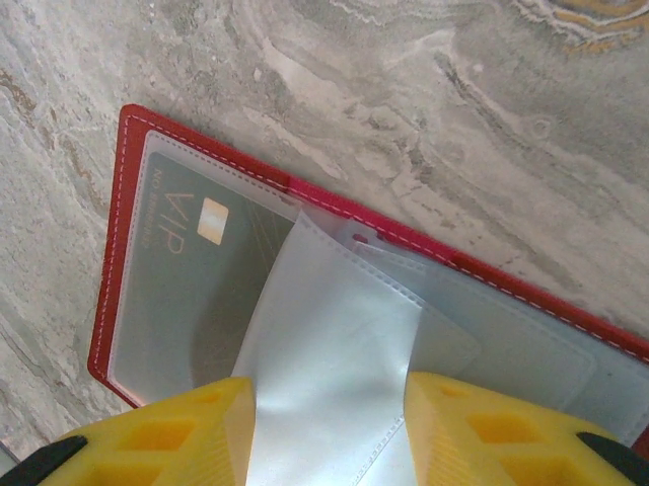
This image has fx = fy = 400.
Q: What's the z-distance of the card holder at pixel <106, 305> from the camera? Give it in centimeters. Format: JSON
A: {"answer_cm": 14.3}
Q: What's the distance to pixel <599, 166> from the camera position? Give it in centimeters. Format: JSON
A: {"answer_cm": 7.3}
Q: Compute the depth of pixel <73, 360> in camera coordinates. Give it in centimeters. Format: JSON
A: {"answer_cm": 16.8}
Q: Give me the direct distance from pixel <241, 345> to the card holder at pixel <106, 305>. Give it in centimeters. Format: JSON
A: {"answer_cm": 6.2}
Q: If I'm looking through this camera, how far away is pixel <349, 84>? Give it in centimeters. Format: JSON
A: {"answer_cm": 9.1}
